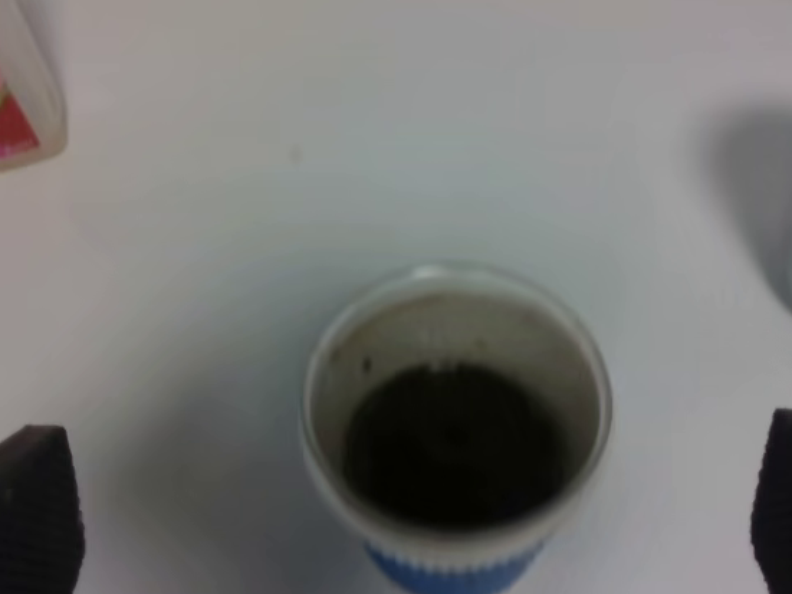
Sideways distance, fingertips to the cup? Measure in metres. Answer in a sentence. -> The horizontal offset in the image from the tool tip to the cup is 0.027 metres right.
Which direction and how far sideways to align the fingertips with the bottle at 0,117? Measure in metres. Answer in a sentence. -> For the fingers to line up with the bottle at 0,117, the hand should shift 0.152 metres left.
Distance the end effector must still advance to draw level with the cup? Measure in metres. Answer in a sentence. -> The gripper's remaining advance to be level with the cup is 0.130 metres.
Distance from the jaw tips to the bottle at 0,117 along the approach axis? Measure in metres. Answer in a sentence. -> Along where the gripper points, the separation between its tips and the bottle at 0,117 is 0.252 metres.
